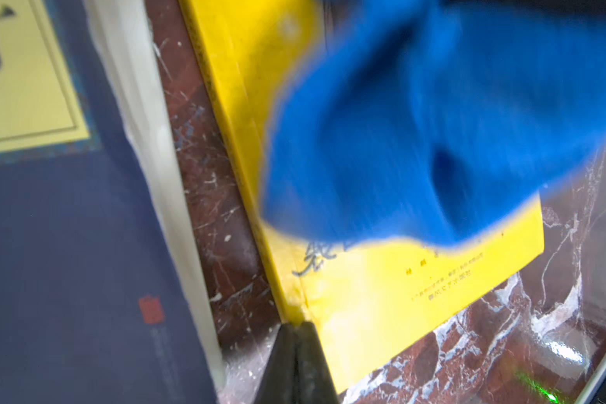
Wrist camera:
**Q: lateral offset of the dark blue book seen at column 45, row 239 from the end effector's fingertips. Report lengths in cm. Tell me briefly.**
6.7 centimeters to the left, approximately.

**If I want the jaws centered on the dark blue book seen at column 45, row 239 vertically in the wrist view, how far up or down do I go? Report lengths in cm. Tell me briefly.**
Just 4.5 centimeters up.

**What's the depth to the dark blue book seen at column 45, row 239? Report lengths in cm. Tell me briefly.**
Roughly 7.0 centimeters.

